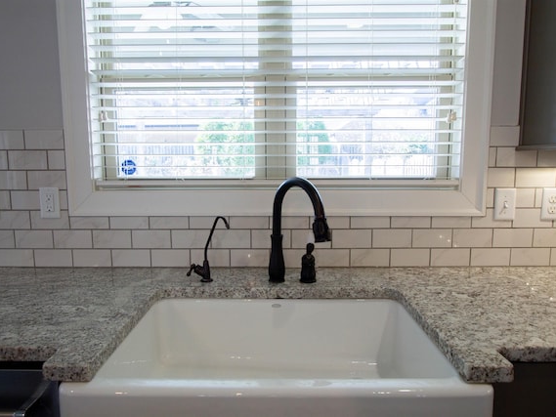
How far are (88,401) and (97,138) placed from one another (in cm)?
100

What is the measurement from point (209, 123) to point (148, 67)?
31 cm

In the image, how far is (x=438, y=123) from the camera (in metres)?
1.44

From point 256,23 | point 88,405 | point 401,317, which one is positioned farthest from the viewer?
point 256,23

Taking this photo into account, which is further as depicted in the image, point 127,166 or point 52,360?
point 127,166

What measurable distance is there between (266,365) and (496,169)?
1067 mm

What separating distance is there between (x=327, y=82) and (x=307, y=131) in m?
0.20

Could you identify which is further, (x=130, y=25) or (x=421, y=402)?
(x=130, y=25)

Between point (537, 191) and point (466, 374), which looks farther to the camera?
point (537, 191)

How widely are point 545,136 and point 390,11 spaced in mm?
681

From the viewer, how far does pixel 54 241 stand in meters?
1.40

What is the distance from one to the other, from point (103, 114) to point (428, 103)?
1.23m

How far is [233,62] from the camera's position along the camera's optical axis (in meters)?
1.39

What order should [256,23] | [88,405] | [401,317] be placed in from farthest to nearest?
[256,23] > [401,317] > [88,405]

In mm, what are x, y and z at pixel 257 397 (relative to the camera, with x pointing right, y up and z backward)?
(-39, -360, -708)

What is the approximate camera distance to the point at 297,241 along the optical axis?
1406 millimetres

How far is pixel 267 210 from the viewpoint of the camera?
54.6 inches

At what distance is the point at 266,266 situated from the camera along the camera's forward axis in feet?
4.63

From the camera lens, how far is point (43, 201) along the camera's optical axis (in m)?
1.38

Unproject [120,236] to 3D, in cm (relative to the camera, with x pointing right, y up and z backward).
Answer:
(-59, -11, -140)

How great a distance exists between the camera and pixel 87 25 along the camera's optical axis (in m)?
1.34

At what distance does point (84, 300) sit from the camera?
108 centimetres

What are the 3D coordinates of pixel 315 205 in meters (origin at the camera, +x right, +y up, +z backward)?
(0.10, 0.01, -1.06)
